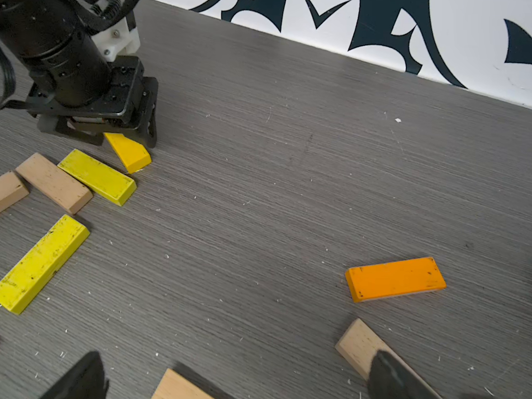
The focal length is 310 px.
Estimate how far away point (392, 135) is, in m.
0.413
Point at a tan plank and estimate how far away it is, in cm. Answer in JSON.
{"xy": [62, 188], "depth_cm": 33.7}
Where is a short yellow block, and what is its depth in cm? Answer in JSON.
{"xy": [28, 276], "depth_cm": 28.4}
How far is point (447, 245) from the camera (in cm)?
32.3
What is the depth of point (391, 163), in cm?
38.4
